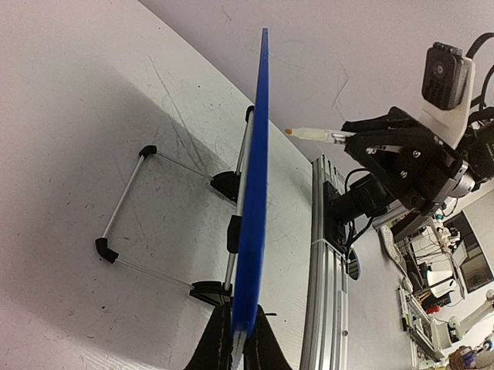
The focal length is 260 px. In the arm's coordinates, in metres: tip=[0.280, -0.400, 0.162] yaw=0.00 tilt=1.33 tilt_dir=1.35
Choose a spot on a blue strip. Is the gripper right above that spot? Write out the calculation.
Blue strip: pixel (252, 233)
Spot straight below the gripper: (117, 341)
Error right in the image ≈ -0.029 m, after correcting for the viewing angle (in raw pixels, the point is right of the landing spot)
Error up in the image ≈ 0.007 m
Image right, in the arm's axes = (cos(yaw), sin(yaw)) = (cos(0.00), sin(0.00)) = (1.000, 0.000)
Image up, in the arm's axes = (-sin(yaw), cos(yaw)) = (0.000, 1.000)
Move = error right × image right + error up × image up = -0.029 × (1.000, 0.000) + 0.007 × (0.000, 1.000) = (-0.029, 0.007) m
Target = tip + move = (0.280, -0.400) + (-0.029, 0.007) = (0.251, -0.393) m
Length of the move = √((-0.029)² + 0.007²) = 0.030 m
Lined up (within 0.02 m)? 0.030 ≥ 0.02, so no
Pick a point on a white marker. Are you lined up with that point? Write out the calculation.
White marker: pixel (333, 136)
Spot straight below the gripper: (117, 341)
Error right in the image ≈ 0.053 m
Error up in the image ≈ 0.123 m
Image right, in the arm's axes = (cos(yaw), sin(yaw)) = (cos(0.00), sin(0.00)) = (1.000, 0.000)
Image up, in the arm's axes = (-sin(yaw), cos(yaw)) = (0.000, 1.000)
Move = error right × image right + error up × image up = 0.053 × (1.000, 0.000) + 0.123 × (0.000, 1.000) = (0.053, 0.123) m
Target = tip + move = (0.280, -0.400) + (0.053, 0.123) = (0.333, -0.277) m
Length of the move = √(0.053² + 0.123²) = 0.134 m
Lined up (within 0.02 m)? 0.134 ≥ 0.02, so no
